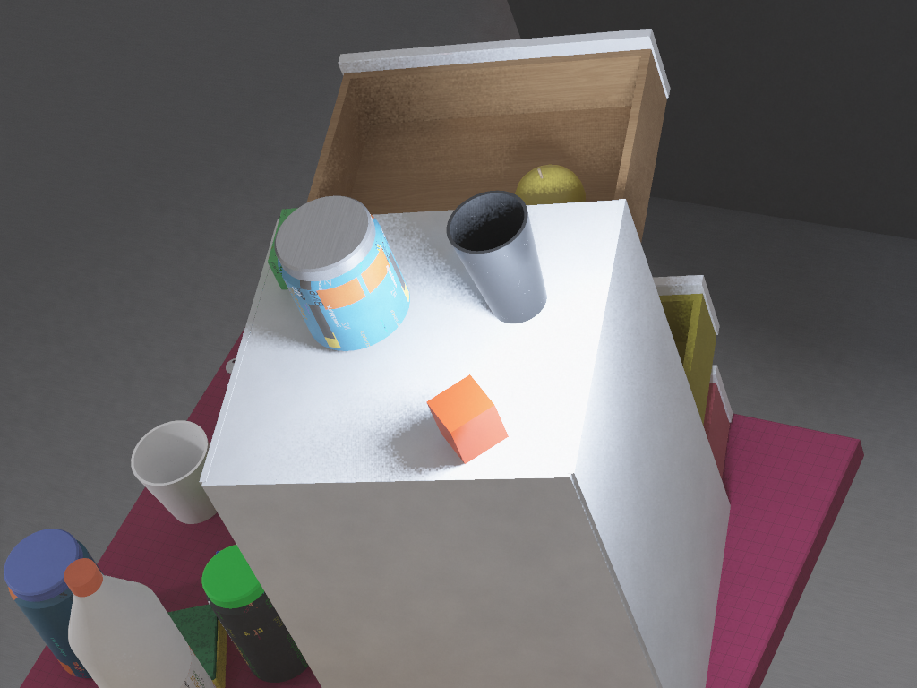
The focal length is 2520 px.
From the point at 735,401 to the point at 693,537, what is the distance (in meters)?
1.320

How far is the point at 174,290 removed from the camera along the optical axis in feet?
13.311

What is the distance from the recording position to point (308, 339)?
2.105 m

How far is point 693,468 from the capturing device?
2.290 meters

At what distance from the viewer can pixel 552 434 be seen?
6.441ft

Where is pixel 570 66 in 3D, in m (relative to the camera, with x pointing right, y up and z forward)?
(0.101, 0.250, 2.272)

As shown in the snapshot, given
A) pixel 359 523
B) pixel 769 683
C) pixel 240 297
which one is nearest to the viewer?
pixel 359 523

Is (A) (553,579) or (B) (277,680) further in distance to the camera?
(B) (277,680)

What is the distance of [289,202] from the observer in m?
4.115

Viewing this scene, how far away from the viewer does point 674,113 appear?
369.7 cm

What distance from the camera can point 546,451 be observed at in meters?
1.954

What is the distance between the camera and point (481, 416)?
6.382 feet

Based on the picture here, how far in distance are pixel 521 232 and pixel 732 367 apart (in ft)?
5.546

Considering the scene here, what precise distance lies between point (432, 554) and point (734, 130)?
1737mm

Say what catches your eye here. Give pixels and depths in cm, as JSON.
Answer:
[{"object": "bottle", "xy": [127, 634], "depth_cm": 220.7}]

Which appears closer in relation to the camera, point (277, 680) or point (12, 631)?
point (277, 680)

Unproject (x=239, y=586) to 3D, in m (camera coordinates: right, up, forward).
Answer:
(-0.204, -0.226, 2.343)

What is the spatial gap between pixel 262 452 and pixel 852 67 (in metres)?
1.638
